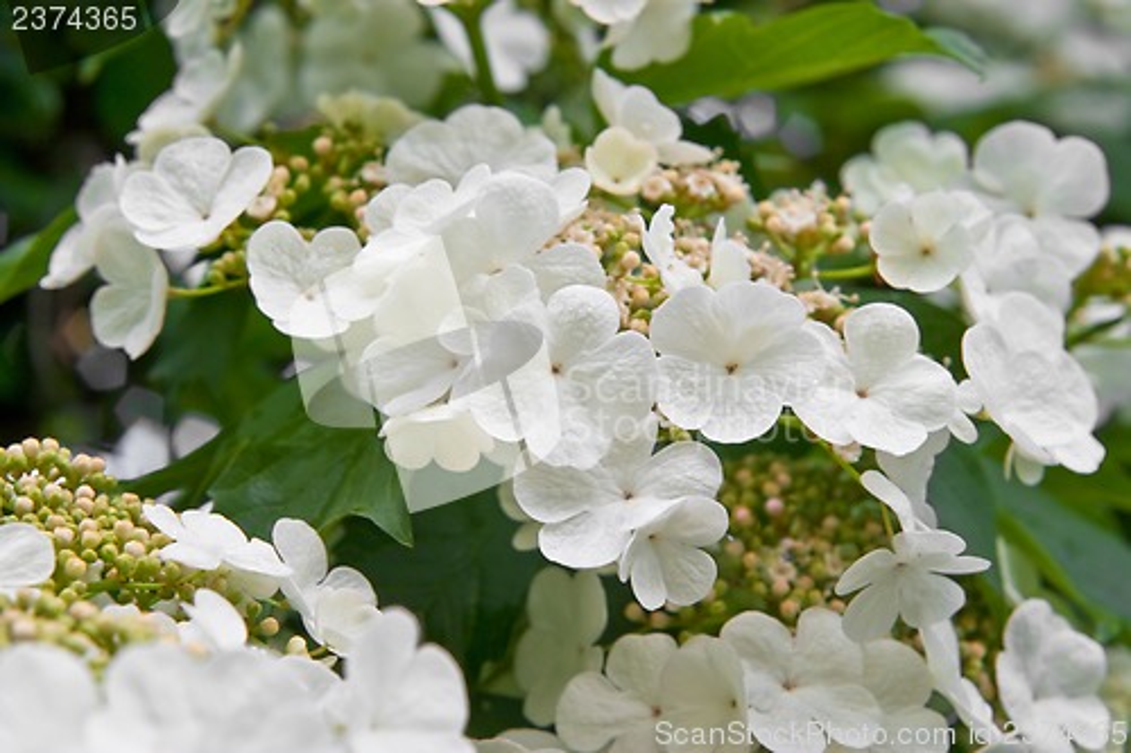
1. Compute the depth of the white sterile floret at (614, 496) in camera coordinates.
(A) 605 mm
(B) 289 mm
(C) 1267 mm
B
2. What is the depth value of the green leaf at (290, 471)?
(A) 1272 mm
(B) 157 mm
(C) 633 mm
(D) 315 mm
D
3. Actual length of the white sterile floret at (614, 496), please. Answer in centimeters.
2.2 cm
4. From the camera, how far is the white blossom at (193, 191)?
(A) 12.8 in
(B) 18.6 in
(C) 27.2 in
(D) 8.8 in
A
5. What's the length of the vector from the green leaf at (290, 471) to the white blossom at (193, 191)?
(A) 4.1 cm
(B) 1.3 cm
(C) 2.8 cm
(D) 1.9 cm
A
